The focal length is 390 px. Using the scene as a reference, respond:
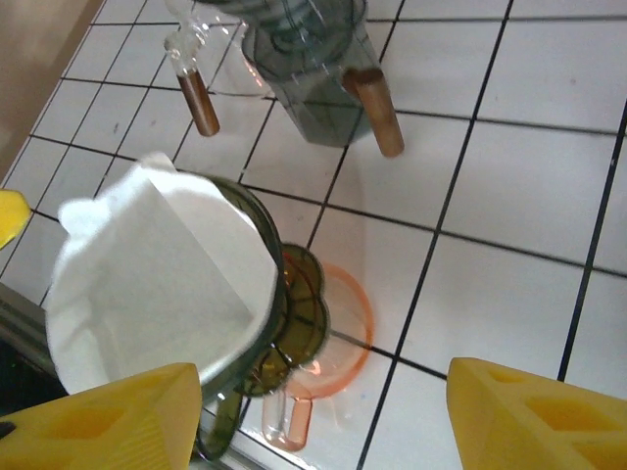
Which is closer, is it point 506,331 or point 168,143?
point 506,331

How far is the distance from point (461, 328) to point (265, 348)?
17.5 cm

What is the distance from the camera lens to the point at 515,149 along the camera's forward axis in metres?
0.294

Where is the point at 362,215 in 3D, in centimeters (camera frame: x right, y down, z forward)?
(4.2, -1.9, 32.5)

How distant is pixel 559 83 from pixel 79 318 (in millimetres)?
357

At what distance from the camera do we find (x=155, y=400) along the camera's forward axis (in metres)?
0.072

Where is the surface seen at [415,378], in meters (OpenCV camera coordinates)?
(0.072, 0.098, 0.270)

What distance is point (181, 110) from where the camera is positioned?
45.6 centimetres

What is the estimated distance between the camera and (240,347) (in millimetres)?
140

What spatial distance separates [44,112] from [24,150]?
6.5 cm

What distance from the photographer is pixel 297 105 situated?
30.9cm

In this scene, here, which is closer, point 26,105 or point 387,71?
point 387,71

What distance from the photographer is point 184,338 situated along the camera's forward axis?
19.3 centimetres

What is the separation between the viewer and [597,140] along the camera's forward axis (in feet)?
0.898

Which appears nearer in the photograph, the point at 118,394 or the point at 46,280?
the point at 118,394

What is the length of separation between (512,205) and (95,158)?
18.91 inches

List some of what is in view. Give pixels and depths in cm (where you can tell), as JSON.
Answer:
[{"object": "dark green glass dripper", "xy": [294, 313]}, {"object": "filter", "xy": [157, 284], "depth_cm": 19.5}, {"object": "orange cup", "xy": [345, 328], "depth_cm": 30.0}]

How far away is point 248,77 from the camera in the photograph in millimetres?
430
